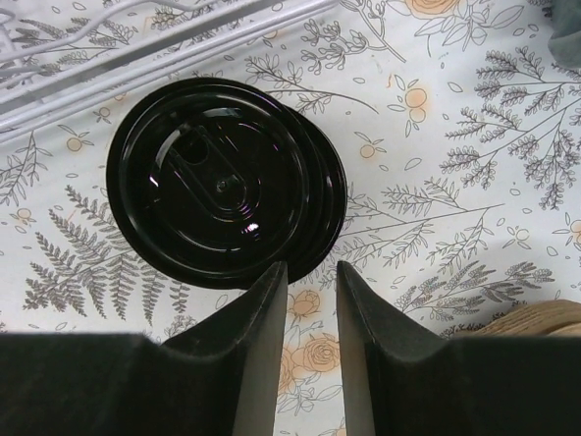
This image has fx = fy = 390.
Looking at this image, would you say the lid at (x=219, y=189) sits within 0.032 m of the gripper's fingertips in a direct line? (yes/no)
no

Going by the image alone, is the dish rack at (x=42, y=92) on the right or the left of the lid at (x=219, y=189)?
left

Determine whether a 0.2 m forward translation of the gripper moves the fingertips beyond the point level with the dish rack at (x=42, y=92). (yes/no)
yes

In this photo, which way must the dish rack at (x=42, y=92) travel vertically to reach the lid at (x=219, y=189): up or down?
down

